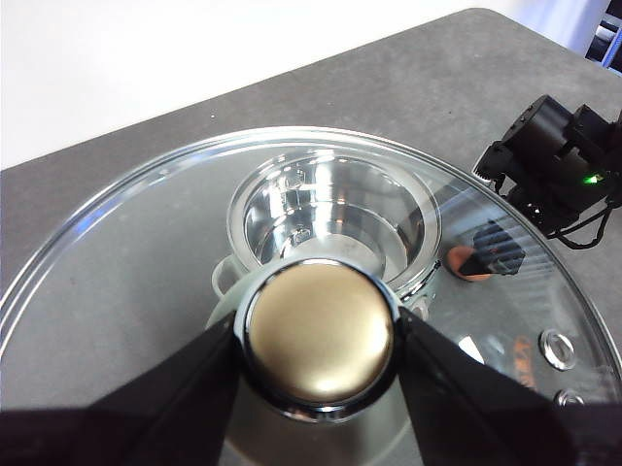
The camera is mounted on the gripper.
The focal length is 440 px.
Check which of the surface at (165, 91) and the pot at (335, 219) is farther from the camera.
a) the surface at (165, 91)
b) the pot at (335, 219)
a
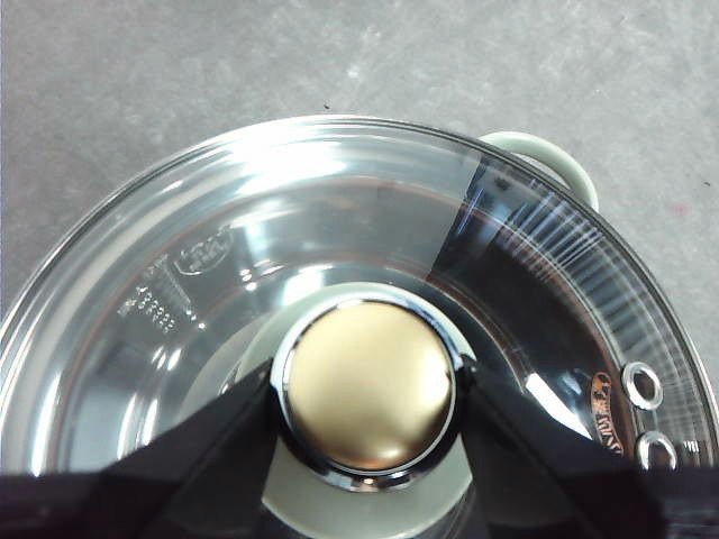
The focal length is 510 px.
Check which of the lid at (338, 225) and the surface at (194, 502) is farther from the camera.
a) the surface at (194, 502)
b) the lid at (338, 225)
b
